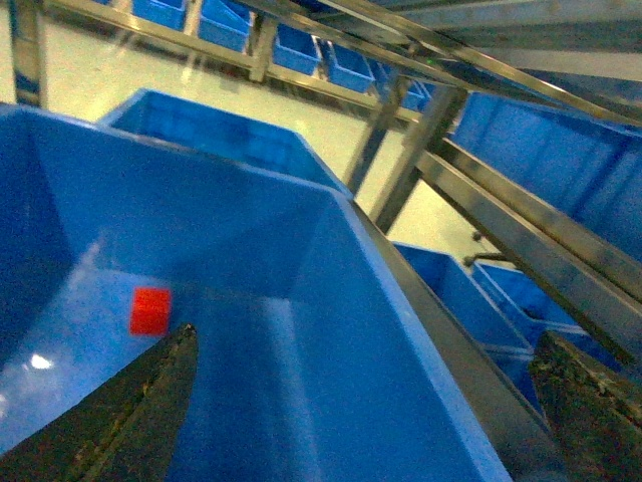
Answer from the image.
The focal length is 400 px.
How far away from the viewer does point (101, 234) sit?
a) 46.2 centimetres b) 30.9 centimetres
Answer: a)
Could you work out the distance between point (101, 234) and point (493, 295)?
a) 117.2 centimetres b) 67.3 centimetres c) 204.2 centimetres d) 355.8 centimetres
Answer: a)
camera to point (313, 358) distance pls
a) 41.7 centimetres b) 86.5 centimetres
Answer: a)
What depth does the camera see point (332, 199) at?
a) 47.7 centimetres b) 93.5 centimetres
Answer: a)
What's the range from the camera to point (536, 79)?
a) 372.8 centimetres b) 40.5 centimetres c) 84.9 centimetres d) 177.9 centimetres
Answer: b)
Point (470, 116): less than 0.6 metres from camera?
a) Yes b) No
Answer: b)
